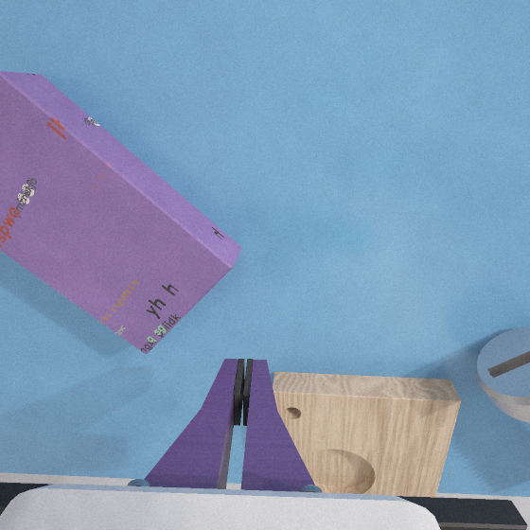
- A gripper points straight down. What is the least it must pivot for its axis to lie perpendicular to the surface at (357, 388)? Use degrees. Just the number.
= 90
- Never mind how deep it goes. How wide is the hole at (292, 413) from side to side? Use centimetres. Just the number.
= 0.9
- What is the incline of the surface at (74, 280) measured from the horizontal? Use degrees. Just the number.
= 0
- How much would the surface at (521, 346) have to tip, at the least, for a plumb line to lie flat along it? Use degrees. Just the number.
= 0
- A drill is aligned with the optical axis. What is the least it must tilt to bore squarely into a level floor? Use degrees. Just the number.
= 27
